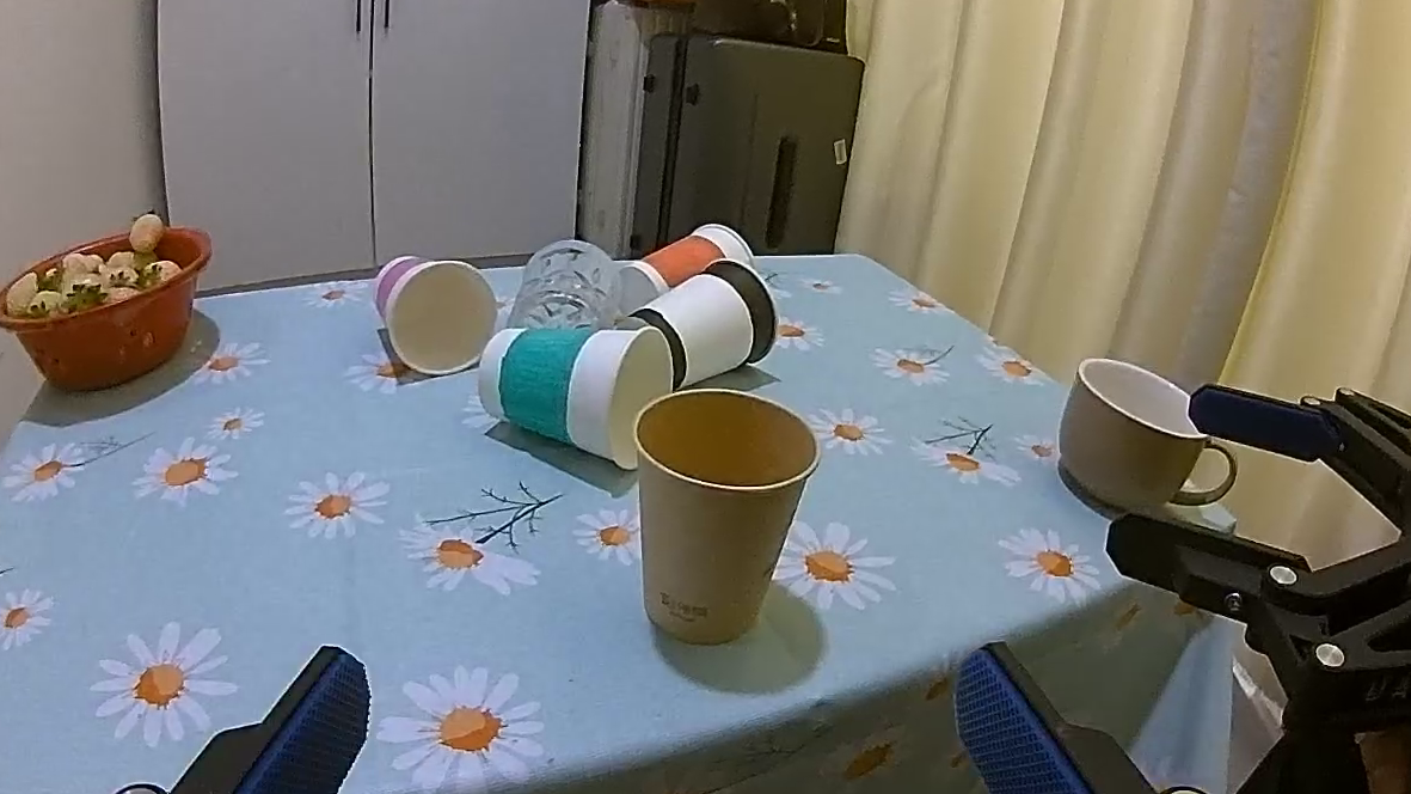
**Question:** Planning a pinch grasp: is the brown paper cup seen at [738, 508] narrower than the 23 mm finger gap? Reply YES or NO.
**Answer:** NO

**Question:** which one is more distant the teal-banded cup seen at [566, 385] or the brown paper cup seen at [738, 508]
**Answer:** teal-banded cup

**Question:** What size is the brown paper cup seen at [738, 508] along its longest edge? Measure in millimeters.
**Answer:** 102

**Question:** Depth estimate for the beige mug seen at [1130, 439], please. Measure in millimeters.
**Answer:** 374

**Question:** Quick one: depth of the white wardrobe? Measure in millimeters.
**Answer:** 1379

